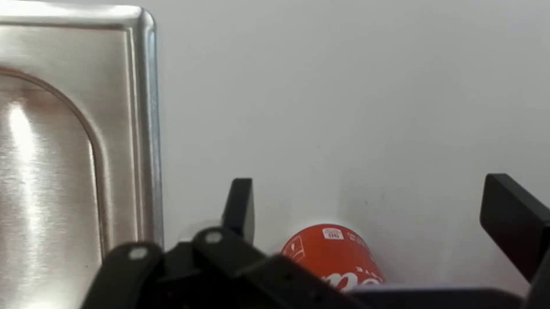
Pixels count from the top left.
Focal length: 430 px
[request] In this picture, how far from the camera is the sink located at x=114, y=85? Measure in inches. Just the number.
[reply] 8.8
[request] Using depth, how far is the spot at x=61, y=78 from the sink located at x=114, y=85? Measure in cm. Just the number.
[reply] 2.7
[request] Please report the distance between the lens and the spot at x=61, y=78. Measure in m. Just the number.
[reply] 0.223
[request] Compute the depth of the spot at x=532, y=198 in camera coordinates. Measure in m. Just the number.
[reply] 0.133
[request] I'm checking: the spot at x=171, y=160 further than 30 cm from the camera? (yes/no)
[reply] No.
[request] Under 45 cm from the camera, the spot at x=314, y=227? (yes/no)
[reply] Yes.
